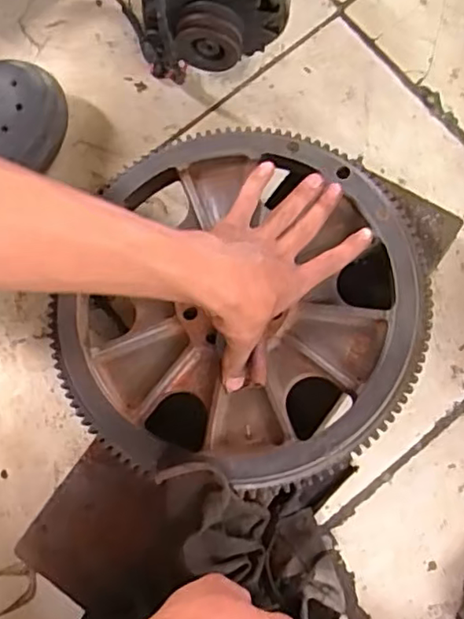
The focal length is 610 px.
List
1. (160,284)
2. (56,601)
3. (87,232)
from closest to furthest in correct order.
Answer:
(87,232) → (160,284) → (56,601)

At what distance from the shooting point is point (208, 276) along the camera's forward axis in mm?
380

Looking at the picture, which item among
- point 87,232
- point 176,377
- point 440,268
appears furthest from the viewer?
point 440,268

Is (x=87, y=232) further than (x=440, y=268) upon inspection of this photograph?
No

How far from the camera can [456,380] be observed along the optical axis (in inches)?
23.99

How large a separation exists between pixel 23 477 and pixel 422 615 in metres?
0.401

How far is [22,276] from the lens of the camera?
31.9 cm

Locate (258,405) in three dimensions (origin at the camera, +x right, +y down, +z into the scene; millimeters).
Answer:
(21, 78, 496)

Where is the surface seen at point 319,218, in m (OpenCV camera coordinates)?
(0.072, -0.075, 0.510)

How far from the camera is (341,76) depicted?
0.692 m

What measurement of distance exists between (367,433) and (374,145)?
1.095 feet

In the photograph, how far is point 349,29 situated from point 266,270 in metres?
0.411

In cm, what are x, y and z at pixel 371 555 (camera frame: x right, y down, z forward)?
(13.3, 23.4, 57.2)

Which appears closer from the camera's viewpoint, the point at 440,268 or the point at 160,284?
the point at 160,284

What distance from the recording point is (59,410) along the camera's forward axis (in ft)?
1.981

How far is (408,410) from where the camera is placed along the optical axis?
23.62 inches

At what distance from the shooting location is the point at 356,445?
0.485 m

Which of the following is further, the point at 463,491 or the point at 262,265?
the point at 463,491

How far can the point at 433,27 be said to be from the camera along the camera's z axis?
70.0 cm

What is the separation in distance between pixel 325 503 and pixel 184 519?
16.8cm

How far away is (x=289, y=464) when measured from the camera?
1.543 ft

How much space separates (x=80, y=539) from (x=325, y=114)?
494 mm

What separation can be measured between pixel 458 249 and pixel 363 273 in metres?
0.143
